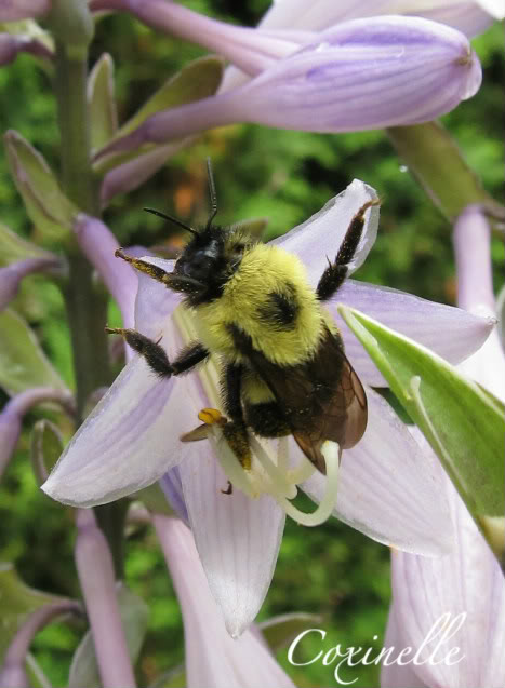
From the look of it, the bumblebee is 94mm from the camera.
The direct distance between the hosta flower @ (244, 517) and the green stem @ (81, 269) works out to 33mm.
